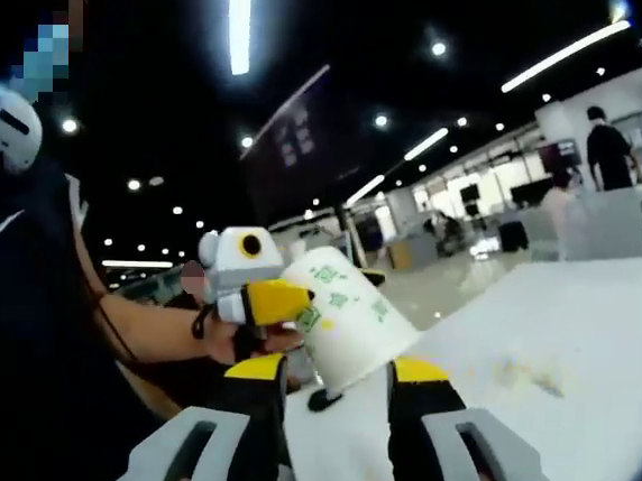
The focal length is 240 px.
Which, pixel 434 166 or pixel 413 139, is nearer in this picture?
pixel 413 139

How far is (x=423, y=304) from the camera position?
3103 mm

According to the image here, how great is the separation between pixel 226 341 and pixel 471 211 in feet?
16.129

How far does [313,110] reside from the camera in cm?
61.5

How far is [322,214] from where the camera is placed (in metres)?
6.940

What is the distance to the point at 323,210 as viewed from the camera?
22.743 ft

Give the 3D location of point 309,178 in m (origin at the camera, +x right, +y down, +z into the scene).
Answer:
(-0.036, -0.187, 0.702)

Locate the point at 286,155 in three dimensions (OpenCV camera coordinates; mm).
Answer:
(-114, -281, 744)

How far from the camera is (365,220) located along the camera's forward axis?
6.354 m

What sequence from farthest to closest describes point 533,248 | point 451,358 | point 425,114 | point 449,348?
point 425,114
point 533,248
point 449,348
point 451,358

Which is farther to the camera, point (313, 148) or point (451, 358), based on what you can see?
point (313, 148)

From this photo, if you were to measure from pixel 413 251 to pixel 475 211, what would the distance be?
1679mm

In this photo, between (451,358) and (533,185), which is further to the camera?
(533,185)

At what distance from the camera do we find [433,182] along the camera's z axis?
537.5 cm

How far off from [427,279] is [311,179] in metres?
4.109

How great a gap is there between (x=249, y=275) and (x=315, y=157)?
51.1 centimetres

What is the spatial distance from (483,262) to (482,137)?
3.107 metres

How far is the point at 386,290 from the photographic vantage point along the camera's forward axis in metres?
4.446

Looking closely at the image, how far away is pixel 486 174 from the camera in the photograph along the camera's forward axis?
4.497 meters

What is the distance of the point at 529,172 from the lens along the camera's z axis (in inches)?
141.90

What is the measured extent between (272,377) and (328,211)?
268.91 inches

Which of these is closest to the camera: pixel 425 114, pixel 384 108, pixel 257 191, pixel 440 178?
pixel 257 191

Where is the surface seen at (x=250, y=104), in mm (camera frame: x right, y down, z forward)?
(-779, -1490, 2219)
